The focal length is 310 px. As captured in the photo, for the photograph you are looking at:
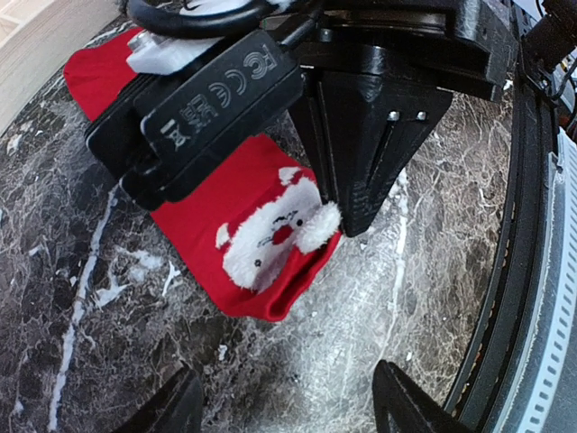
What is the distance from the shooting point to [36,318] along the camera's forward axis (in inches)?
5.03

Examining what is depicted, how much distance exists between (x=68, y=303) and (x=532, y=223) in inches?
13.35

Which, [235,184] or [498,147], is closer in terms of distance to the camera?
[235,184]

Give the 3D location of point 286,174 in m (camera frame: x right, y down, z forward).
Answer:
(0.003, -0.023, 0.164)

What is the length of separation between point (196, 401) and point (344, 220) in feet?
0.310

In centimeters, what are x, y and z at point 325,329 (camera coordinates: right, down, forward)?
(2.3, 5.9, 15.5)

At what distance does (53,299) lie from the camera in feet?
0.438

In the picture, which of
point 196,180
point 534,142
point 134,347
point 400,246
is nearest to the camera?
point 196,180

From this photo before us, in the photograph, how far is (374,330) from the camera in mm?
159

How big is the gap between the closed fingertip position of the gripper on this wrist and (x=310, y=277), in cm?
5.3

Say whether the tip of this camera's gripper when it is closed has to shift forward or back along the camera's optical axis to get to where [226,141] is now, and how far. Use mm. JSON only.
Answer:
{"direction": "back", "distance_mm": 24}

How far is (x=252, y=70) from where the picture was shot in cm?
6.3

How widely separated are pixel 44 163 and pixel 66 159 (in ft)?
0.055

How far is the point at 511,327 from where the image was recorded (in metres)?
0.173

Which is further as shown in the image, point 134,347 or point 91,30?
point 91,30

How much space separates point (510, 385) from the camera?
0.519 feet

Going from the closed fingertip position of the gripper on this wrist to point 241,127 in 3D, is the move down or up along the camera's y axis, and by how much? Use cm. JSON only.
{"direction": "up", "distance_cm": 7.2}

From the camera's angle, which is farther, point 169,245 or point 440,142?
point 440,142

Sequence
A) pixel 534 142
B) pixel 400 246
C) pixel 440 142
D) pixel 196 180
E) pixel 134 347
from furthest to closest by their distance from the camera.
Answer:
pixel 534 142 > pixel 440 142 > pixel 400 246 > pixel 134 347 > pixel 196 180

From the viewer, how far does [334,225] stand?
133mm

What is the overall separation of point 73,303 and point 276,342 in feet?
0.363

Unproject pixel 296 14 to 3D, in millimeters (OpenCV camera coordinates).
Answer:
(5, -64, 83)

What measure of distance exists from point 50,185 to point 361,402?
0.721 feet

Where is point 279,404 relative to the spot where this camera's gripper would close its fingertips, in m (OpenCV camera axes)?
(-0.003, 0.044, 0.049)

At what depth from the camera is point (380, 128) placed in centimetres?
9.8

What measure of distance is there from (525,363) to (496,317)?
51 millimetres

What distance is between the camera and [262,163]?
0.541 feet
